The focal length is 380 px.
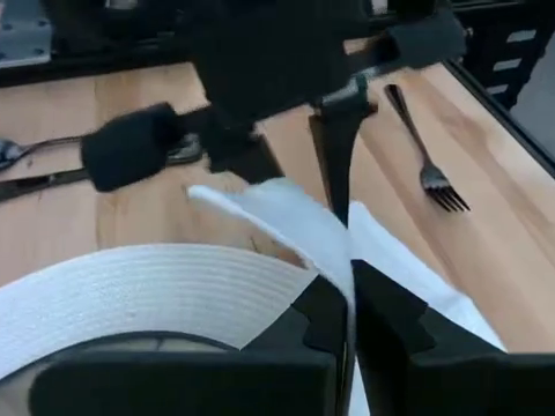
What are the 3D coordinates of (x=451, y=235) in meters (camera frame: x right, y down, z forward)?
(0.126, 0.020, 0.259)

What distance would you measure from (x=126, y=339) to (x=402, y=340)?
198 mm

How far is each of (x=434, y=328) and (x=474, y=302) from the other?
0.20 m

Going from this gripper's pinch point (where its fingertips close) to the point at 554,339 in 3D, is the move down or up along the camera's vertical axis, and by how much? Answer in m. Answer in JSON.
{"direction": "down", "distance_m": 0.060}

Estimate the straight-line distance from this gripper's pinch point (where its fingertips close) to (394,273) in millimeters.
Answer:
146

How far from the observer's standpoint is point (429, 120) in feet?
1.11

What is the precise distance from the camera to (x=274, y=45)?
0.13 meters

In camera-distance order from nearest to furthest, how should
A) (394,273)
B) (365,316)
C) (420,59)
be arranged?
(365,316), (420,59), (394,273)

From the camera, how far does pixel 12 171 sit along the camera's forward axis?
312 millimetres

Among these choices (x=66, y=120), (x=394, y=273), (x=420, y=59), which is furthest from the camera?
(x=66, y=120)

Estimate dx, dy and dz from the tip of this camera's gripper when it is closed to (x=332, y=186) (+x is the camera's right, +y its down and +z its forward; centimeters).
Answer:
(0.9, -3.2, 9.9)

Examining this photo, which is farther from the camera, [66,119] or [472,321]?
[66,119]

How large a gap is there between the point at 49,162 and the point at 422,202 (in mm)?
297

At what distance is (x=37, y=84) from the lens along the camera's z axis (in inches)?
15.14

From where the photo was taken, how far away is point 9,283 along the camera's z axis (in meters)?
0.23

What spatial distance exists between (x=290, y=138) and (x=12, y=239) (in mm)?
217

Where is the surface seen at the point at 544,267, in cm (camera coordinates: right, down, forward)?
(18.4, 4.1, 23.9)

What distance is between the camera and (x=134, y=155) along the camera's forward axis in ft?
0.58

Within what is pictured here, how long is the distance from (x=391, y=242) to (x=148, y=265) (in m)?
0.16

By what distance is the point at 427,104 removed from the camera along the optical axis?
353 millimetres

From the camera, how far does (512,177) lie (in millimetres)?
291

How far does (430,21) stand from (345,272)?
13.5 cm

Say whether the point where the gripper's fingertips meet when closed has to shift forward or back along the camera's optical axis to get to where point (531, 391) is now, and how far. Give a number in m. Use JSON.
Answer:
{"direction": "back", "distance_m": 0.075}

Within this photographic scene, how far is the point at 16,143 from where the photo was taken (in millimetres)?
327

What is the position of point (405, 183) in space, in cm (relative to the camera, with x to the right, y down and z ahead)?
(10.3, -2.0, 29.2)

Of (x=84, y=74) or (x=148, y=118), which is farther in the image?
(x=84, y=74)
